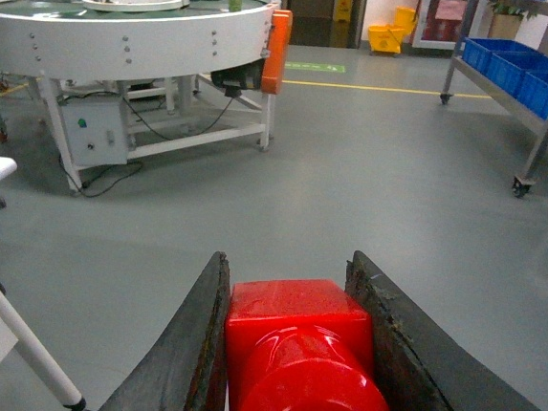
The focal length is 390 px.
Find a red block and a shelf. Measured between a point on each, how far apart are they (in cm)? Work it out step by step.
Red block: pixel (297, 334), depth ~ 7.6 cm
Shelf: pixel (514, 104), depth ~ 213.5 cm
Difference across the image ~ 156.0 cm
Depth difference = 213.5 - 7.6 = 205.9 cm
Total distance = sqrt(difference across the image**2 + depth difference**2) = sqrt(156.0**2 + 205.9**2) = 258.3 cm
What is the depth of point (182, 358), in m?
0.065
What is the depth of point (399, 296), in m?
0.078
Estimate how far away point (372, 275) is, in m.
0.086
